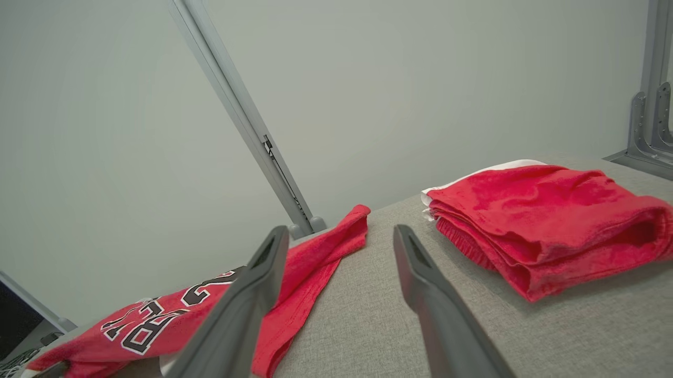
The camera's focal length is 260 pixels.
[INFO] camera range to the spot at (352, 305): 24.2 cm
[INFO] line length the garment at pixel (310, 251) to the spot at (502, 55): 61.4 cm
